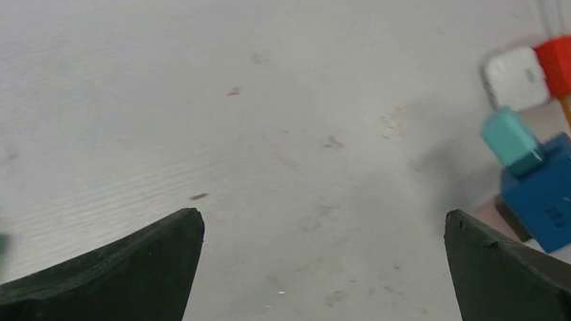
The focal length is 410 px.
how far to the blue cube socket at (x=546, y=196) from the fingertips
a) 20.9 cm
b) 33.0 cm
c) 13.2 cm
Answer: a
